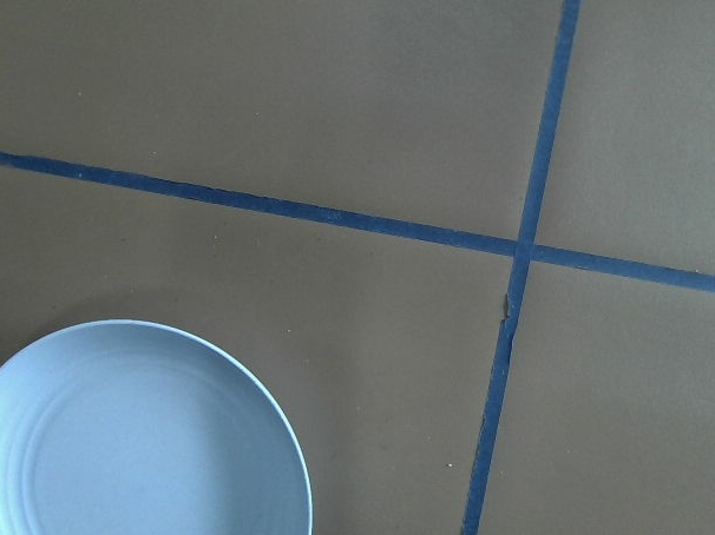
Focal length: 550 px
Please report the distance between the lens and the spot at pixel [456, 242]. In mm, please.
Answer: 343
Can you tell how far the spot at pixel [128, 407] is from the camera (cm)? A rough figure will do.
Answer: 35
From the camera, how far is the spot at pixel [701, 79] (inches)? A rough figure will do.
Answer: 13
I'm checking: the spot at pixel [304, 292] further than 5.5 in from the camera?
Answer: Yep
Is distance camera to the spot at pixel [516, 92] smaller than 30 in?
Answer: Yep
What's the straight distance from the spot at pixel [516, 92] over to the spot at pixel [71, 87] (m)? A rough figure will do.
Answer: 0.29
